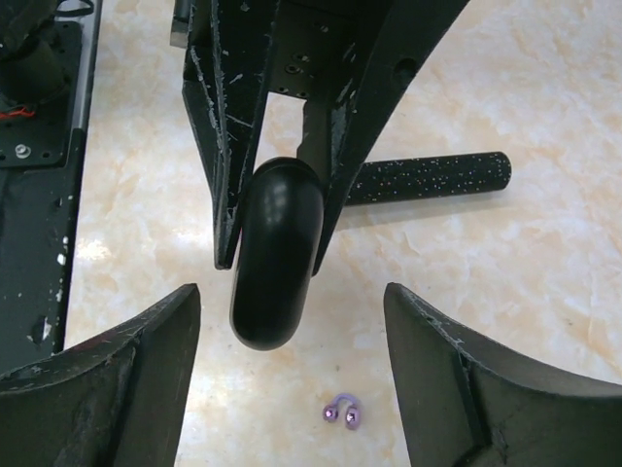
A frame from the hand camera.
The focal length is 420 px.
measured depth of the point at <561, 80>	0.513 m.
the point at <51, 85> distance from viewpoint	0.416 m.
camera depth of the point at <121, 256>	0.374 m.
